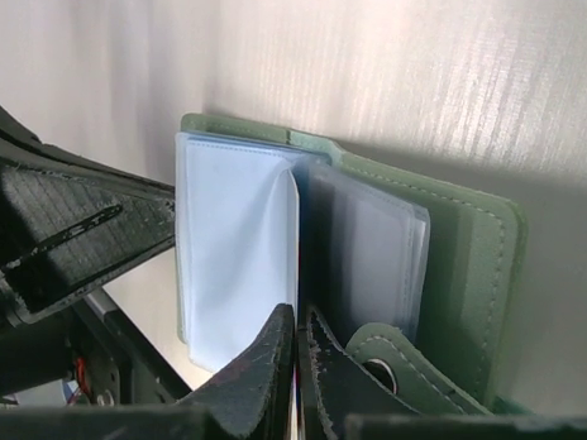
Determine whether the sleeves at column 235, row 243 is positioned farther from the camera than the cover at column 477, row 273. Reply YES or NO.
YES
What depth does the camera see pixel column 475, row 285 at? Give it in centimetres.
approximately 11.1 centimetres
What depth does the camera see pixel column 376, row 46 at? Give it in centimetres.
approximately 13.9 centimetres
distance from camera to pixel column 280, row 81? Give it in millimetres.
approximately 173 millimetres
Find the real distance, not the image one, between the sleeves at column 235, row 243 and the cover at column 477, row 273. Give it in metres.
approximately 0.094 metres
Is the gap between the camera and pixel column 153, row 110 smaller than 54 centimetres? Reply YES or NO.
YES
